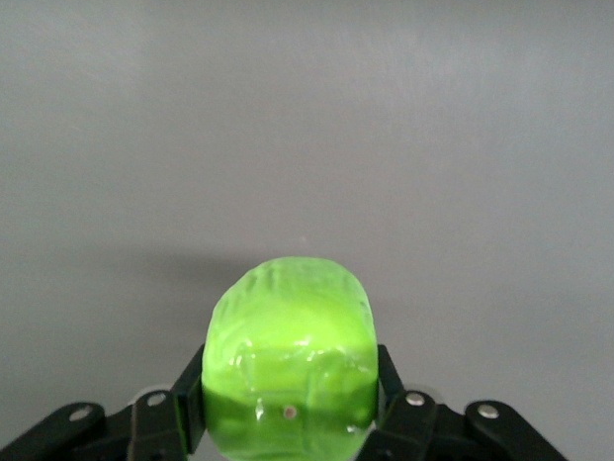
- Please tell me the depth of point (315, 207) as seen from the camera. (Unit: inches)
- Point (315, 207) sits about 17.2 in away.
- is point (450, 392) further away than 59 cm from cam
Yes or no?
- No.
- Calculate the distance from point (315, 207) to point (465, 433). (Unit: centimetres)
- approx 34.6 cm
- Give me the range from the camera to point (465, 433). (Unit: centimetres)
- It's roughly 10.4 cm from the lens.
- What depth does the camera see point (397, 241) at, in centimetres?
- 43.9 cm.
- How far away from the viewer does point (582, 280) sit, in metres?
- Around 0.434 m.
